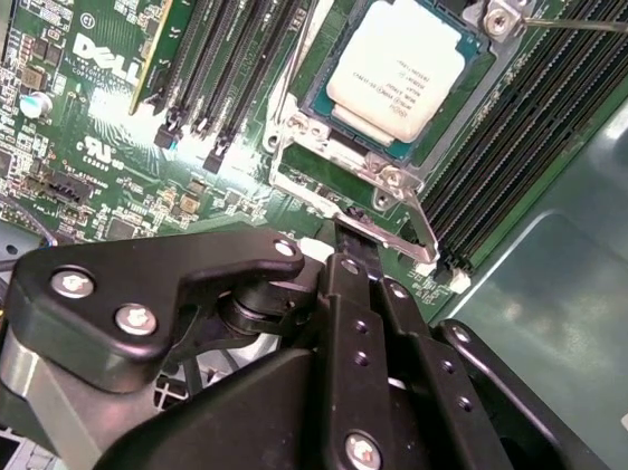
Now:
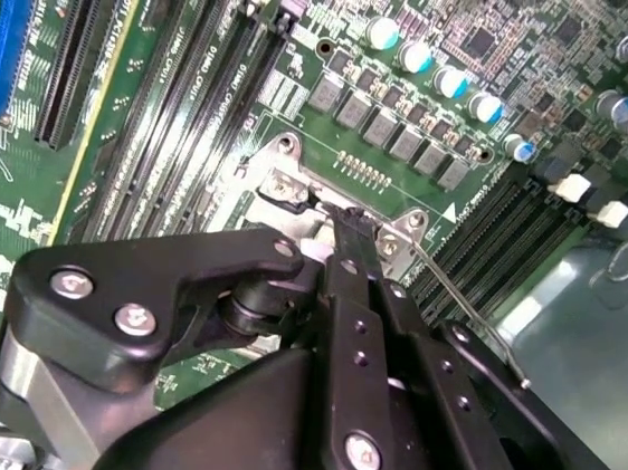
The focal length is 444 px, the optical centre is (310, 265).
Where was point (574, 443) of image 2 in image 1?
on the gripper
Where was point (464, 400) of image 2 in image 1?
on the gripper
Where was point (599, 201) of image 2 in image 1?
out of view
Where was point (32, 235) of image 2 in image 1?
[140, 20]
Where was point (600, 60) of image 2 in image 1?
out of view
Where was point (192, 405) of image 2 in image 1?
on the gripper
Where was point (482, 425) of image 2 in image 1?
on the gripper
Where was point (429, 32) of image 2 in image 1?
out of view
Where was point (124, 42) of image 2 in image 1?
out of view
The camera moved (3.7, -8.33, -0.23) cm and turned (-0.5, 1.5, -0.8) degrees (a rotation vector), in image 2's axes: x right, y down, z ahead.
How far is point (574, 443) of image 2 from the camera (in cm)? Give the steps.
In image 1: it moves with the camera, so can't triangulate
Depth by eye ≈ 9.6 cm
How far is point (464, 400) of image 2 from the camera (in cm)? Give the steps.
In image 1: it moves with the camera, so can't triangulate
Depth by eye ≈ 8.7 cm
